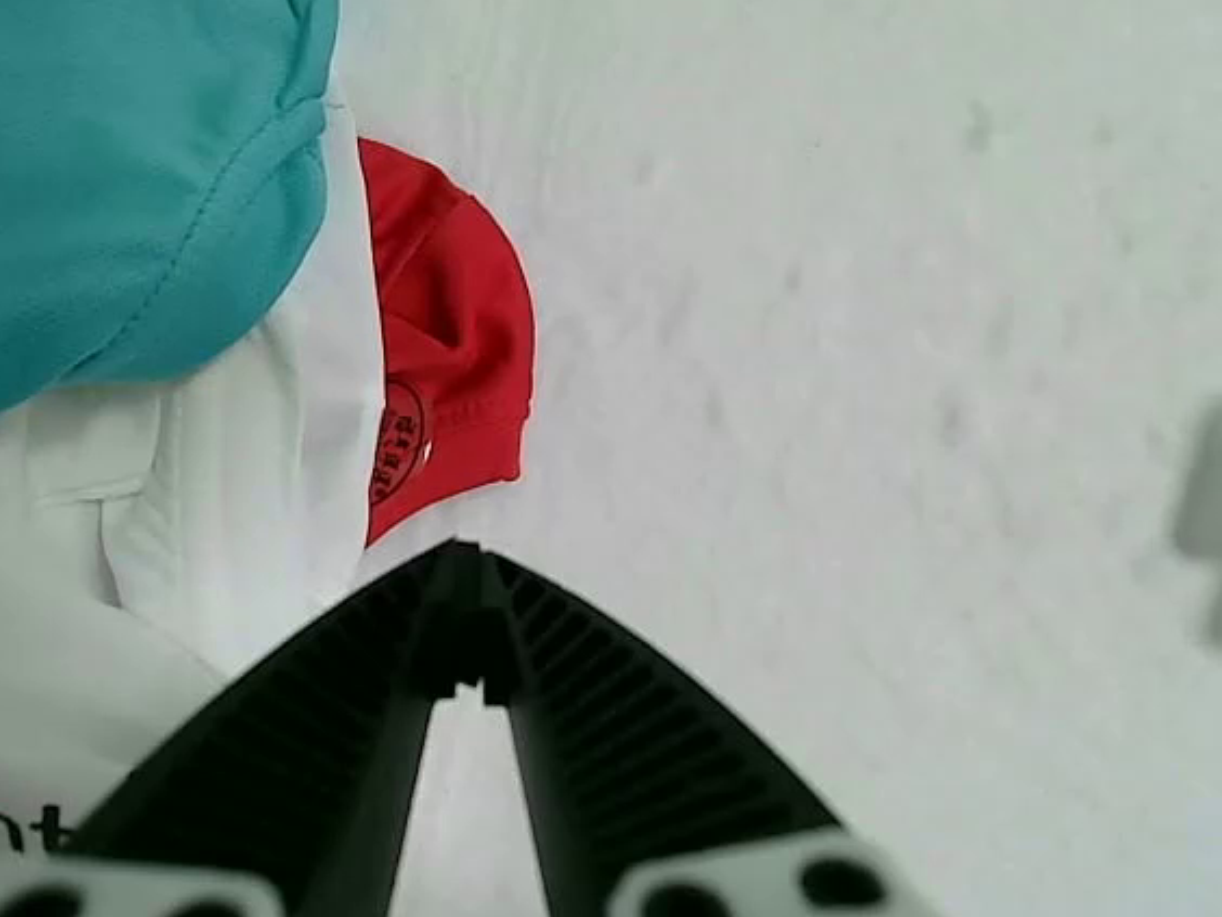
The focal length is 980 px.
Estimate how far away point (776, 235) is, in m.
0.24
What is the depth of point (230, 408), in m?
0.20
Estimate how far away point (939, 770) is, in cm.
23.2
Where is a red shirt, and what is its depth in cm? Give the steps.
Location: (466, 347)
Edge pixels: (445, 174), (452, 497)
Size in pixels = √((452 − 445)² + (497 − 174)²) = 323 px
Physical size ≈ 7.6 cm
Depth = focal length × physical size ÷ size in pixels = 980 × 7.6 ÷ 323 = 23.1 cm
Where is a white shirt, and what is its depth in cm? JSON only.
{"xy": [185, 501], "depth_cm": 20.4}
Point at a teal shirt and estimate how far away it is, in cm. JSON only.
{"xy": [55, 155], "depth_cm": 17.2}
